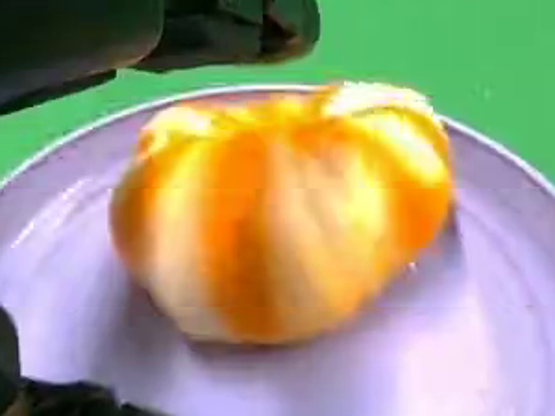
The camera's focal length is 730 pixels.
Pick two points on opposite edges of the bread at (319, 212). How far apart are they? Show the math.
Real span: about 10.0 cm
Edge pixels: (114, 239), (453, 195)
Span in pixels = sqrt((453 - 114)^2 + (239 - 195)^2) = 342 px
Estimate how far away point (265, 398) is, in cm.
20.7
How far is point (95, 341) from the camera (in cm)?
22.8
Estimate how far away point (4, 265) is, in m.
0.245
